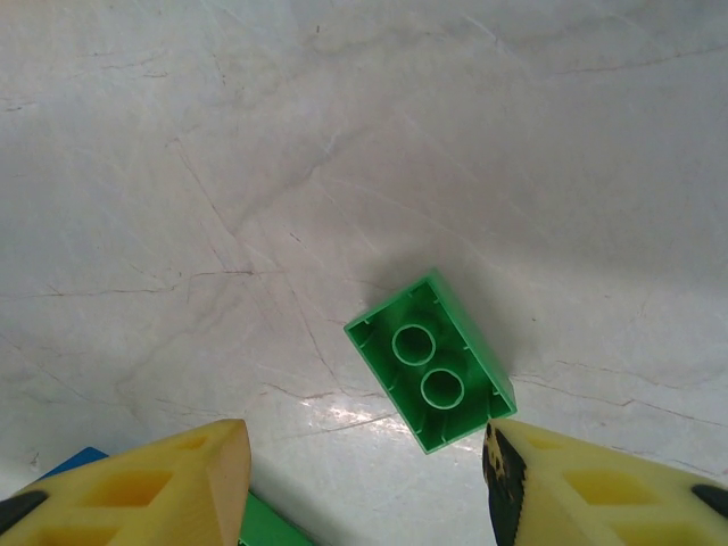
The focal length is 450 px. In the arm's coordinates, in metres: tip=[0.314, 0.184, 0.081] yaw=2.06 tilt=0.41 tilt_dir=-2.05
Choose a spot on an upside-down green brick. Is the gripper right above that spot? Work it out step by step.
Upside-down green brick: at (432, 362)
Spot straight below the gripper: (403, 366)
Gap right in the picture ≈ 0.010 m
Gap up in the picture ≈ 0.002 m
Picture right, in the arm's axes = (cos(yaw), sin(yaw)) = (cos(2.06), sin(2.06)) = (-0.470, 0.883)
Picture up, in the arm's axes = (-sin(yaw), cos(yaw)) = (-0.883, -0.470)
Move = gap right × picture right + gap up × picture up = 0.010 × (-0.470, 0.883) + 0.002 × (-0.883, -0.470) = (-0.006, 0.008) m
Target = tip + move = (0.314, 0.184) + (-0.006, 0.008) = (0.308, 0.192) m
Length of the move = √((-0.006)² + 0.008²) = 0.010 m
Lined up (within 0.02 m)? 0.010 < 0.02, so yes
